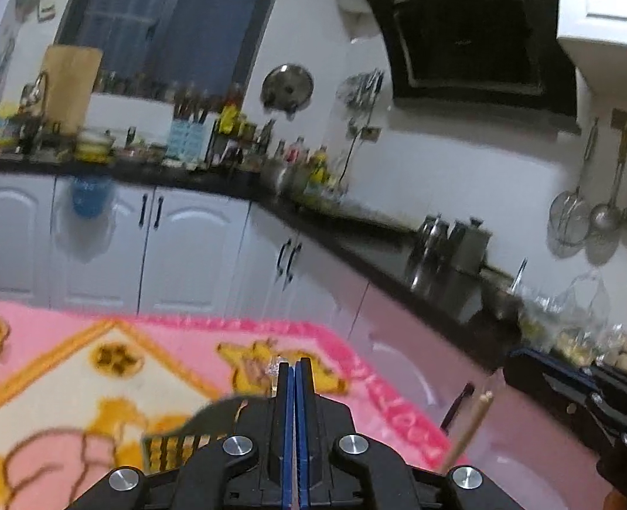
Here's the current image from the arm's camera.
Of point (82, 127) and point (101, 428), nearest the camera position is point (101, 428).
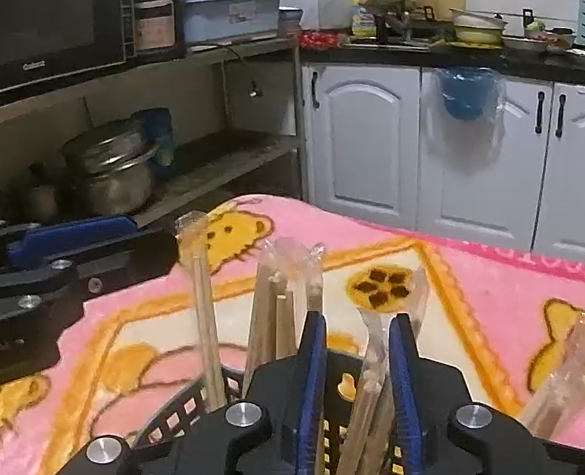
Of point (341, 192) and point (346, 298), nearest the camera position is point (346, 298).
